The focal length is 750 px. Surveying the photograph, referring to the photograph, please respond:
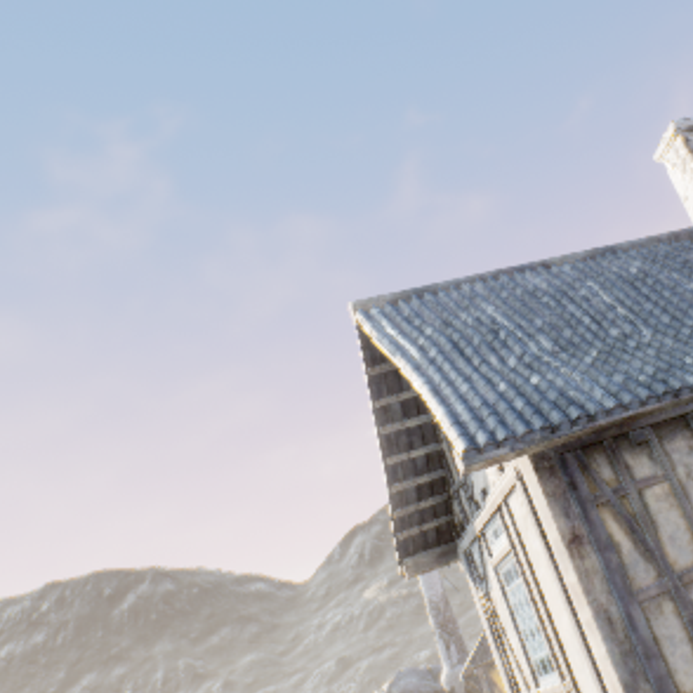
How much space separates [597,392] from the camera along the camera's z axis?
694 centimetres

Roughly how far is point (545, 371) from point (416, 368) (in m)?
1.39

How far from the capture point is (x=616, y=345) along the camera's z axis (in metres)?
8.05

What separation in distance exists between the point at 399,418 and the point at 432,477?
3.25 feet

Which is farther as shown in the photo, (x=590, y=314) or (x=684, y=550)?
(x=590, y=314)

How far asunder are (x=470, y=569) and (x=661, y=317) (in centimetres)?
416

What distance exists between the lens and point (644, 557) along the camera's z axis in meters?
6.57

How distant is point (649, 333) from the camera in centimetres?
824

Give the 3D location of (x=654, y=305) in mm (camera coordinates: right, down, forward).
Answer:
(3842, -504, 8843)

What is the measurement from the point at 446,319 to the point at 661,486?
3.43 metres

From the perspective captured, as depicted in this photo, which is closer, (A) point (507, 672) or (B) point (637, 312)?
(B) point (637, 312)

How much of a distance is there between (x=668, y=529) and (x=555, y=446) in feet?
4.19

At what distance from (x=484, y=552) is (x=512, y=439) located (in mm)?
3248

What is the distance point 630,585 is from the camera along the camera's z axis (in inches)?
255

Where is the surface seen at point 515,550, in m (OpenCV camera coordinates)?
(1.84, 2.16, 8.03)

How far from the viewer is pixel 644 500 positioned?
6.81m

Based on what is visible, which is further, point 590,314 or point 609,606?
point 590,314

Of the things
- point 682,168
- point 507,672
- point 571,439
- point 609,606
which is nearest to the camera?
point 609,606

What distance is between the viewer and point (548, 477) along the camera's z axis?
694 cm

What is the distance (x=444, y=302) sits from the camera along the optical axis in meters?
9.80

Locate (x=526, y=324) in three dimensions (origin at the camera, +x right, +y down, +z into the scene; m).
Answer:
(2.20, -0.27, 8.83)

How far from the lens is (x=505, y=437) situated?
6.53 meters

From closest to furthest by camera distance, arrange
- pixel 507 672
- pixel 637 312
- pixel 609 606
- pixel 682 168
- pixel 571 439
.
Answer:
pixel 609 606, pixel 571 439, pixel 637 312, pixel 507 672, pixel 682 168
